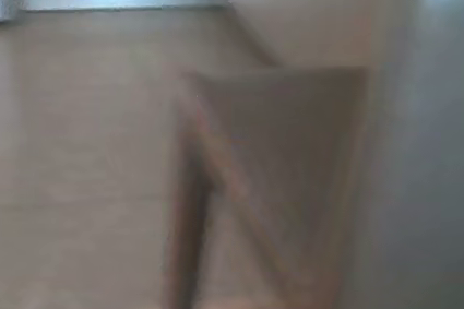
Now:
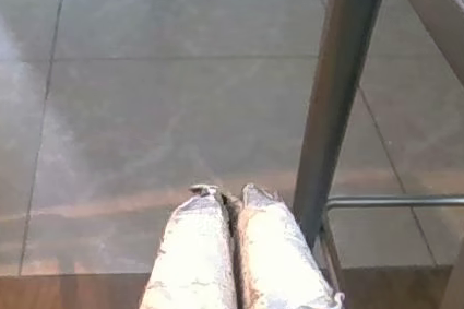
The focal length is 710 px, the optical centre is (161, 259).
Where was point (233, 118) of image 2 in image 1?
[103, 261]
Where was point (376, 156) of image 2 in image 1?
[235, 288]
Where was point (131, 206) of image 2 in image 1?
out of view
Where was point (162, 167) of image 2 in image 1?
out of view
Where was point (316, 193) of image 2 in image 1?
out of view
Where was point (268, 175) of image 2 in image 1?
out of view
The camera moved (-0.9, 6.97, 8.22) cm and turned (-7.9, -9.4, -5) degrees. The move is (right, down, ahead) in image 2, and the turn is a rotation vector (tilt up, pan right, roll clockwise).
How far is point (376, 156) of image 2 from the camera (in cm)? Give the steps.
Match in image 1: (235, 288)
Lens distortion: small
Without the rotation = (235, 288) rotated by (7.9, 9.4, 5) degrees = (358, 201)
Parallax in y = 201 - 156 = 45 px
Pixels from centre = 201 - 259 = -58 px
Depth = (focal length * move down - pixels from centre * move ahead) / parallax = (710 * 6.97 - (-58) * 8.22) / 45 = (4948.7 - (-476.76)) / 45 = 5425.46 / 45 = 120.6 cm
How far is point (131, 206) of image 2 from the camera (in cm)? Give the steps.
Match in image 1: out of view, so can't triangulate
Depth ≈ 110.4 cm
